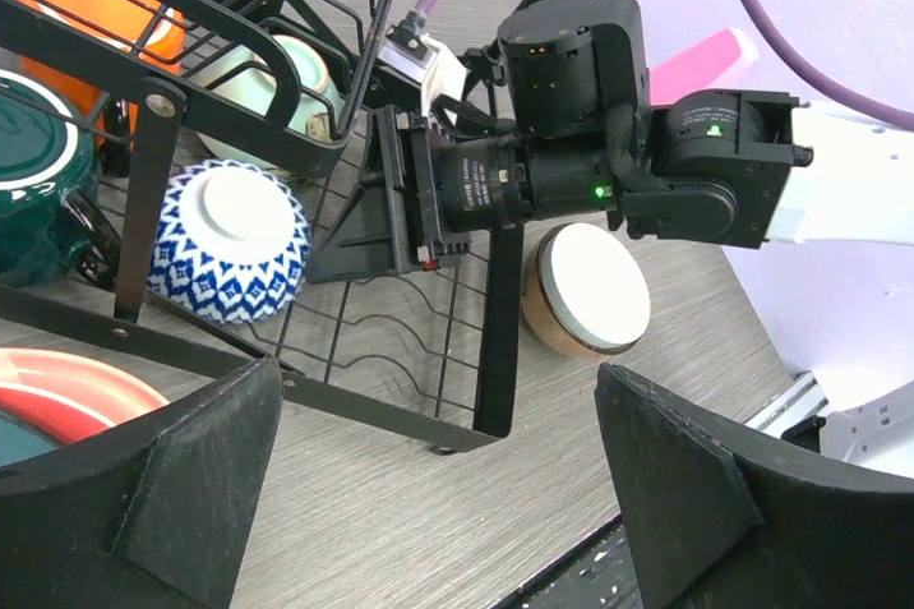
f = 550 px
Prompt: Is it false that the green mug at pixel x=8, y=220 sits right of the photo's centre?
Response: Yes

Prompt: Suppose the image is a map with north at the bottom. Is the green mug at pixel x=8, y=220 north of the orange mug at pixel x=129, y=22?
Response: Yes

